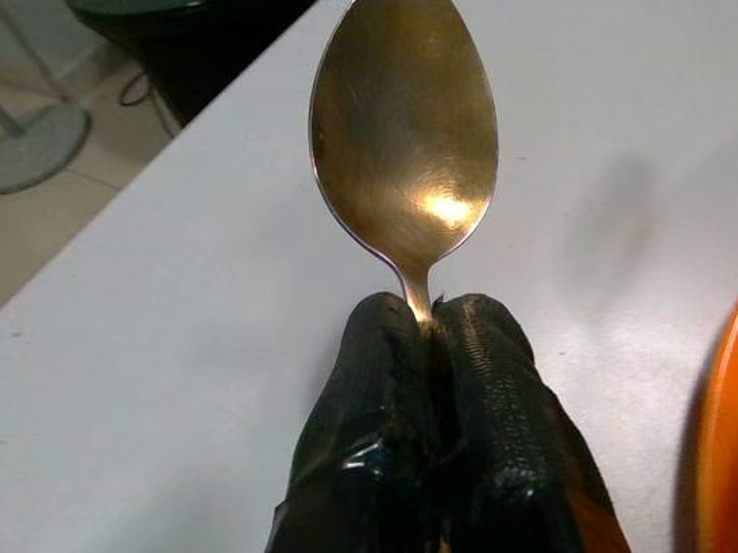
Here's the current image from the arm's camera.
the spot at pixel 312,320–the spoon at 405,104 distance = 8.1cm.
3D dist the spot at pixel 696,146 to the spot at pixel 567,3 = 10.0cm.
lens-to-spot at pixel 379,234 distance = 11.1cm.
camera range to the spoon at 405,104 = 11.3cm.
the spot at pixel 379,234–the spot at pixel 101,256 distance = 14.8cm.
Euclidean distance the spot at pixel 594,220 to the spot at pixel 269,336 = 10.8cm.
